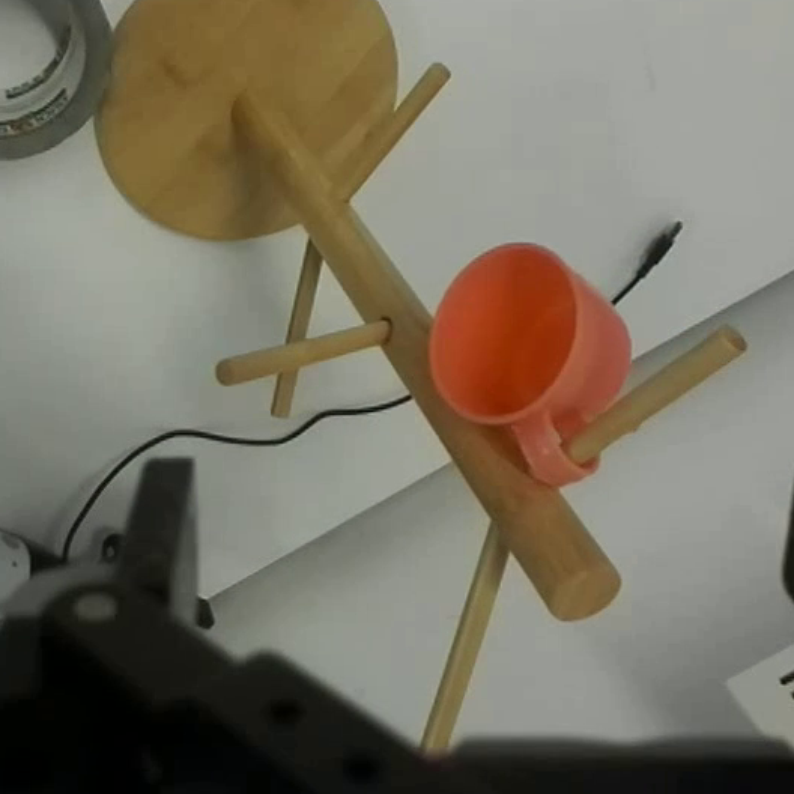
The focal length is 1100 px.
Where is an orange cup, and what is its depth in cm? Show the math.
Location: (528, 330)
Endpoints: (483, 423), (594, 290)
Size in pixels = √((594 - 483)² + (423 - 290)²) = 173 px
Physical size ≈ 5.2 cm
Depth = focal length · physical size / size in pixels = 1100 · 5.2 / 173 = 33.1 cm
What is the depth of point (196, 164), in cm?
57.2
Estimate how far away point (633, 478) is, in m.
0.758
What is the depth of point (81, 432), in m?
0.680
